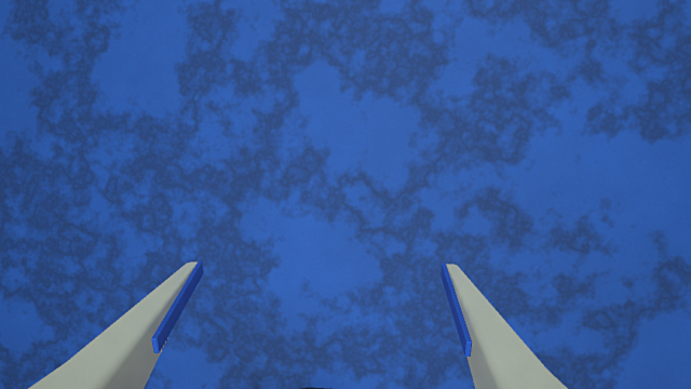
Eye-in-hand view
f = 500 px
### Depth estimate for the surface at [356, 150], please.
About 249 mm

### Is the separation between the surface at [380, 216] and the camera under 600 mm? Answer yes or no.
Yes

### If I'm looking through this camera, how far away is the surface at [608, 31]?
About 232 mm

